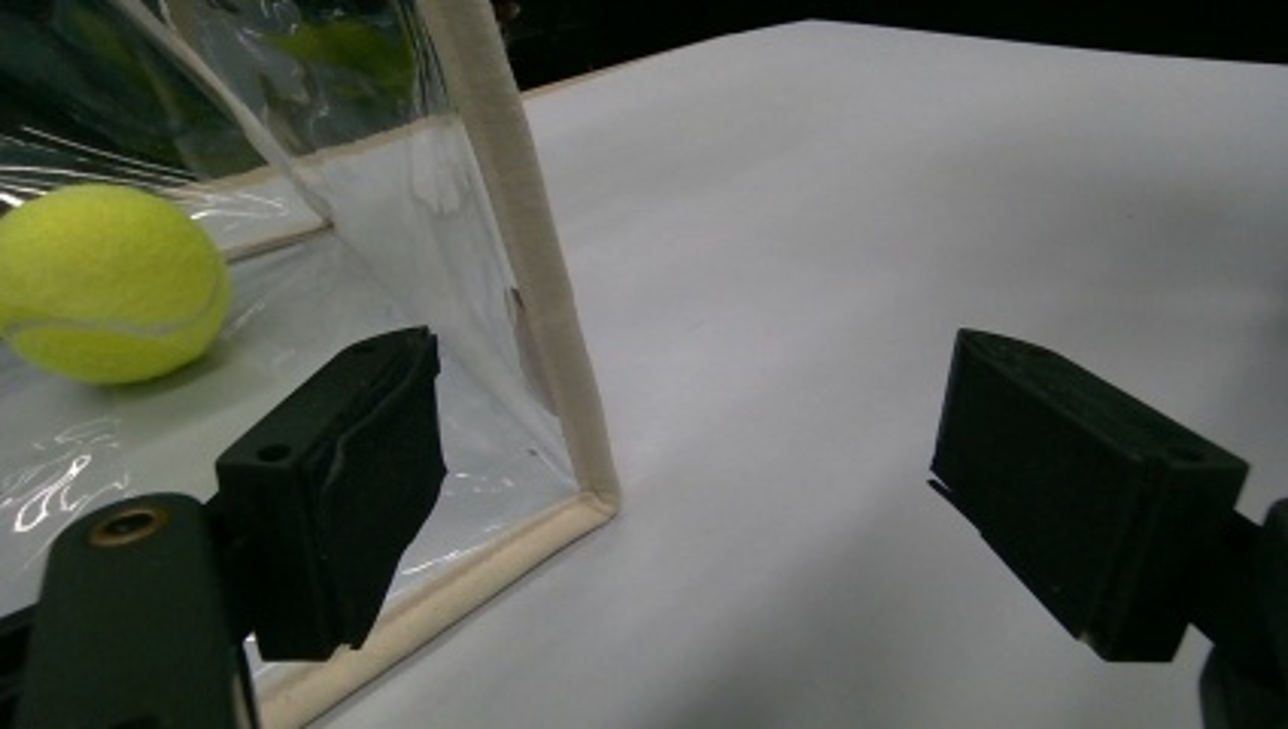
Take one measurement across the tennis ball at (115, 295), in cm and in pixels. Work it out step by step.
Real size ≈ 6.5 cm
Endpoints: (115, 186), (115, 381)
Size in pixels = 381 - 186 = 195 px
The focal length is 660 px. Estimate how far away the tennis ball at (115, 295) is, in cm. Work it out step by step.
Distance = focal length · real size / size in pixels = 660 · 6.5 / 195 = 22.0 cm
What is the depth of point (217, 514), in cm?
6.9
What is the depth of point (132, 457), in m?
0.206
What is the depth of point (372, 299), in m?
0.273
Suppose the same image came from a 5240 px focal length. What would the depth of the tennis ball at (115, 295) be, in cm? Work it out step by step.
Distance = focal length · real size / size in pixels = 5240 · 6.5 / 195 = 174.7 cm
